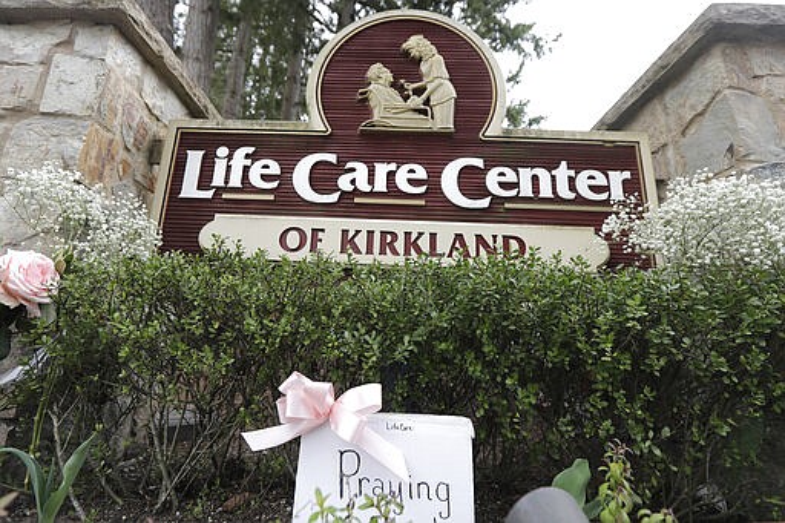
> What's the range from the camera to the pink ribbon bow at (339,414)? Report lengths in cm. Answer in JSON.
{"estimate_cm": 82}
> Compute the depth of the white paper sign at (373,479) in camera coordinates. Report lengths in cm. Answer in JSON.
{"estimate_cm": 82}
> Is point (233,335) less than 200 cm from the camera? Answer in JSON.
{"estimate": true}
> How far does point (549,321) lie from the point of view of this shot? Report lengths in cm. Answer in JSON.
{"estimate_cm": 93}
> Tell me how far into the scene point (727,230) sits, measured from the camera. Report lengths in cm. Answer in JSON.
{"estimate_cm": 115}
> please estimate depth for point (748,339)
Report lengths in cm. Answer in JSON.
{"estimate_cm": 91}
